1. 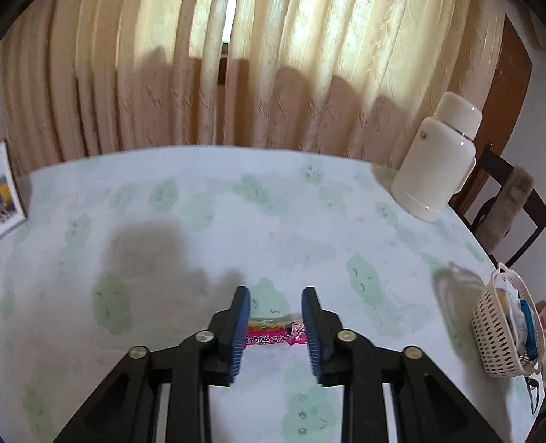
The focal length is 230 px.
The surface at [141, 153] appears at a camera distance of 29.9 cm.
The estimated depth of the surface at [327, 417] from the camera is 12.7 cm.
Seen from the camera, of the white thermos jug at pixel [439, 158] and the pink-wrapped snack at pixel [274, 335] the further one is the white thermos jug.
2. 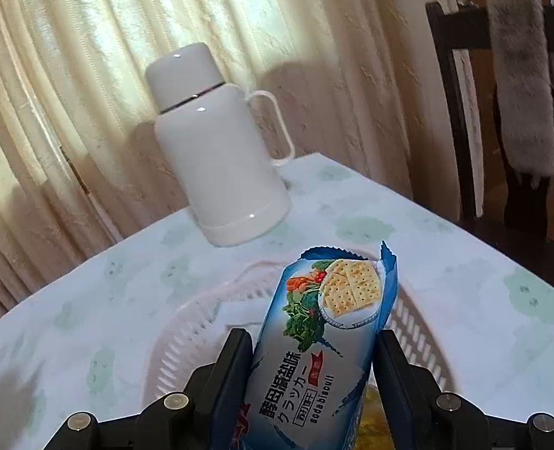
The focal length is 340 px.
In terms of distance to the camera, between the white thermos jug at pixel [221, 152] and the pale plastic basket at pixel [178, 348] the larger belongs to the white thermos jug.
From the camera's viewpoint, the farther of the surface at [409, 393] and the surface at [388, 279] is the surface at [388, 279].
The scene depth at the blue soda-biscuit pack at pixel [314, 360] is 10.1 cm.
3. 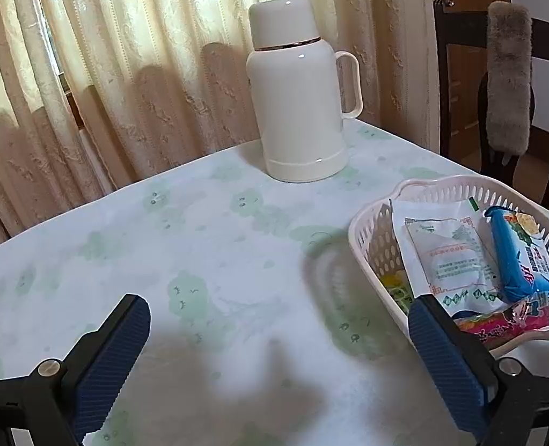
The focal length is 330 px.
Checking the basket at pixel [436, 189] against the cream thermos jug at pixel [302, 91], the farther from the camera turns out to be the cream thermos jug.
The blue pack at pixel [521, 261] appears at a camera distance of 17.4 cm.
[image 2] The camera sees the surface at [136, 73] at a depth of 79.6 cm.
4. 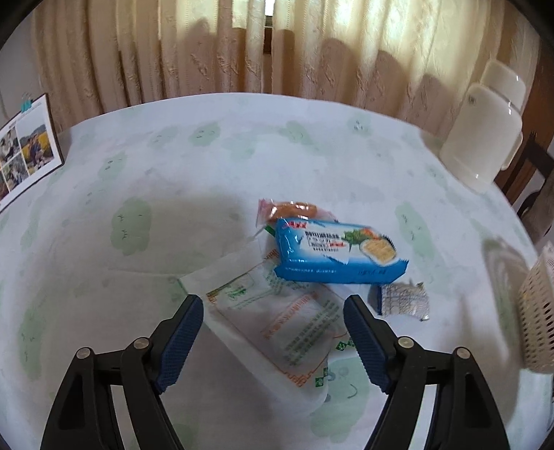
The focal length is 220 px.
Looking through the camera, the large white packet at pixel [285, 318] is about 11.2 cm away.
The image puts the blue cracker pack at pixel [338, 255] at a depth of 13.4 cm.
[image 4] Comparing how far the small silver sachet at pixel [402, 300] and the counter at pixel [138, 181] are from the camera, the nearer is the small silver sachet.
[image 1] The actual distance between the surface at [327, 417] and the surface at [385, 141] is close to 110.0 cm.
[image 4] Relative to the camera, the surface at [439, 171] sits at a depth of 28.7 cm.
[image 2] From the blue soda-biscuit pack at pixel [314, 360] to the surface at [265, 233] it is 31.9 cm.
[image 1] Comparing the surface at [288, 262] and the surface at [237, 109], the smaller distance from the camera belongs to the surface at [288, 262].
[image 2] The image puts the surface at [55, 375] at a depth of 33.1 cm.
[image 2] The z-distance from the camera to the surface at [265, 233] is 41.7 cm.
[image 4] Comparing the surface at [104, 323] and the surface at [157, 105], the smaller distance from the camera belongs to the surface at [104, 323].
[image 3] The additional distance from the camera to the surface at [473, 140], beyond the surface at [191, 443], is 157.0 cm.
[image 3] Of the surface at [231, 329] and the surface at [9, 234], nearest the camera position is the surface at [231, 329].
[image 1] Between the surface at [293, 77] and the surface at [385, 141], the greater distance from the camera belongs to the surface at [385, 141].
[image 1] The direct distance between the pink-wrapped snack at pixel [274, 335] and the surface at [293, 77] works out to 82.2 cm.
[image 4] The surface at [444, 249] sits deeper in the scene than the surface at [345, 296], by 4.7 cm.
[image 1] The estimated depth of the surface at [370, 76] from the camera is 66.2 cm.
